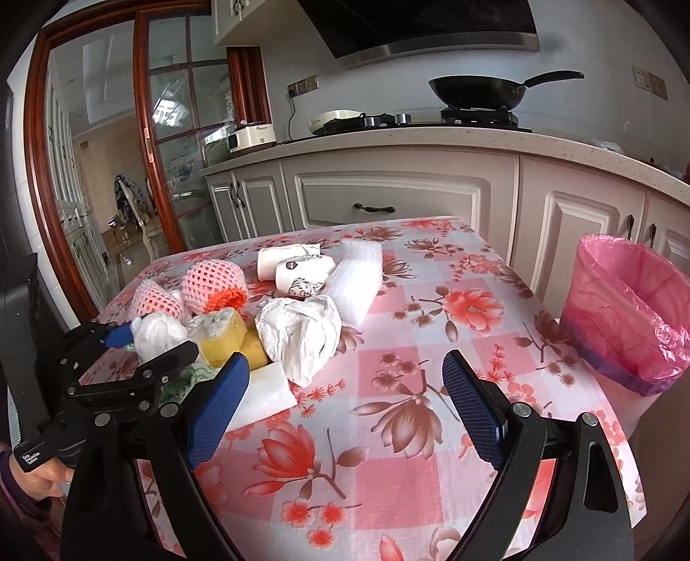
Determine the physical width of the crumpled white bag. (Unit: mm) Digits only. 74
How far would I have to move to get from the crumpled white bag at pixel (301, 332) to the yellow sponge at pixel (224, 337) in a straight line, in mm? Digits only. 68
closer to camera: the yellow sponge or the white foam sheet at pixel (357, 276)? yellow sponge
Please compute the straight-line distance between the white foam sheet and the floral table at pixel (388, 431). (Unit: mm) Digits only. 177
